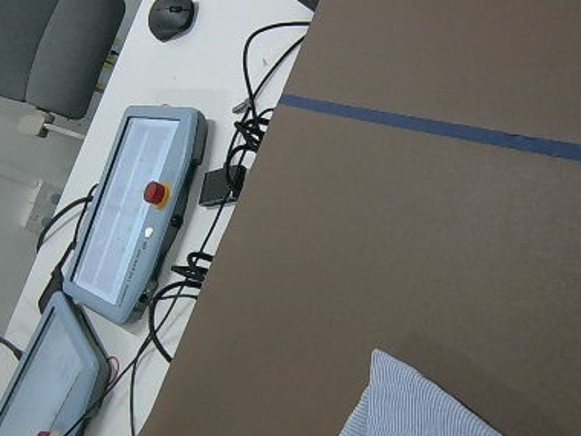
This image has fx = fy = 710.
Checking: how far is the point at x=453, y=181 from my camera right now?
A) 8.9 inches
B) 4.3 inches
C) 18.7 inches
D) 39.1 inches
C)
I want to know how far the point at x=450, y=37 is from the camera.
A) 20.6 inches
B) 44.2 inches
A)
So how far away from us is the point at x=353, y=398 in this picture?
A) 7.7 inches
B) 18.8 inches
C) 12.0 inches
B)
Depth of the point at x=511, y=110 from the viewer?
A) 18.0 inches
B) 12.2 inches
A)
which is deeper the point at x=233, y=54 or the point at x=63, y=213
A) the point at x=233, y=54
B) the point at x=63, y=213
B)
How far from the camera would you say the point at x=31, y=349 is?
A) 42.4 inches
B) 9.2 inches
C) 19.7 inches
A)
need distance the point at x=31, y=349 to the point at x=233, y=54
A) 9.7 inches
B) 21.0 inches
B)
